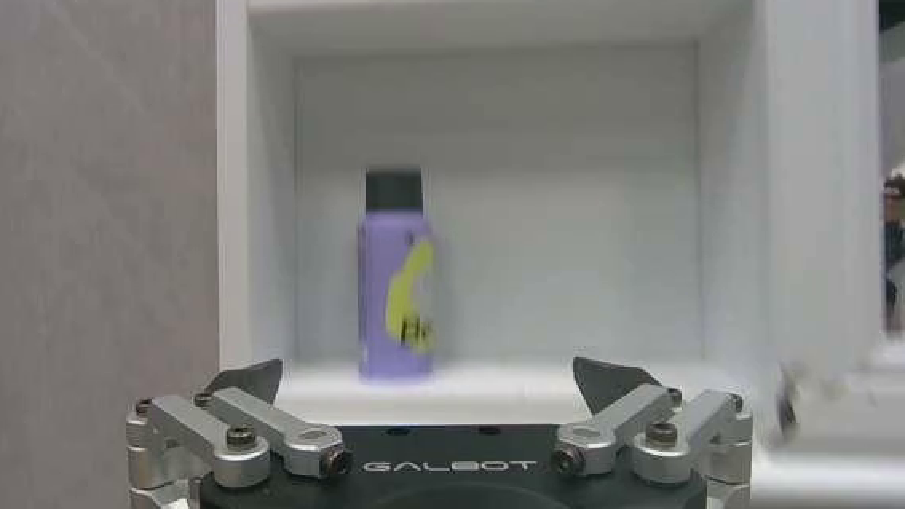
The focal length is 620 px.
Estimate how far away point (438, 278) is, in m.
0.382
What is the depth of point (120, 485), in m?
0.406
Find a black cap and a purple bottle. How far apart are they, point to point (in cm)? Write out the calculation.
Black cap: pixel (391, 187), depth ≈ 32.4 cm
Purple bottle: pixel (396, 238), depth ≈ 32.2 cm
Difference across the image ≈ 2.7 cm
Depth difference = 32.4 - 32.2 = 0.2 cm
Total distance = √(difference across the image² + depth difference²) = √(2.7² + 0.2²) = 2.7 cm
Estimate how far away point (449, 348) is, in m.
0.381
